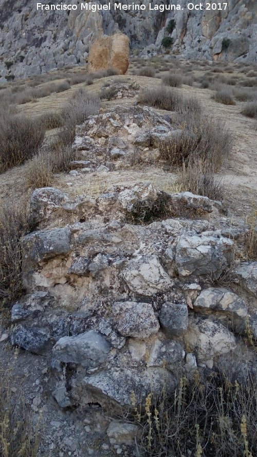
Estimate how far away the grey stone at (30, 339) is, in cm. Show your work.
Edges: (10, 336), (49, 342)
Physical size ≈ 31.1 cm
Size in the image = sqrt((49 - 10)^2 + (342 - 336)^2) = 39 px
Focal length ≈ 300 px
Depth = focal length * physical size / size in the image = 300 * 31.1 / 39 = 239.2 cm
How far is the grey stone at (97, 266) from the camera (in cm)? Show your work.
Edges: (89, 271), (107, 257)
Physical size ≈ 19.7 cm
Size in the image = sqrt((107 - 89)^2 + (271 - 257)^2) = 23 px
Depth = focal length * physical size / size in the image = 300 * 19.7 / 23 = 257.0 cm
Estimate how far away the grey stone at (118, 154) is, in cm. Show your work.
Edges: (109, 153), (124, 153)
Physical size ≈ 26.9 cm
Size in the image = 124 - 109 = 15 px
Depth = focal length * physical size / size in the image = 300 * 26.9 / 15 = 538.0 cm
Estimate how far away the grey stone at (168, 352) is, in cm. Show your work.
Edges: (150, 353), (185, 353)
Physical size ≈ 24.7 cm
Size in the image = 185 - 150 = 35 px
Depth = focal length * physical size / size in the image = 300 * 24.7 / 35 = 211.7 cm
